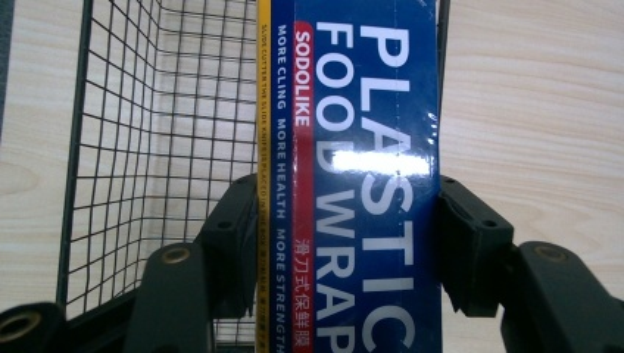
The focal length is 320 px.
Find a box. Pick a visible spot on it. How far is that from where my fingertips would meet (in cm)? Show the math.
Where the fingertips would meet: pixel (339, 197), depth ≈ 11.4 cm
Box: pixel (349, 174), depth ≈ 8.6 cm
Forward = object depth - fingertip depth = 8.6 - 11.4 = -2.8 cm
Right of the fingertips ≈ 0.0 cm
Down from the fingertips ≈ -0.8 cm
Total distance = √(forward² + right² + down²) = √((-2.8)² + 0.0² + (-0.8)²) = 2.9 cm
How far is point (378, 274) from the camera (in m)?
0.084
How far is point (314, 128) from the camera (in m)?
0.086
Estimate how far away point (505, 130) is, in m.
0.228
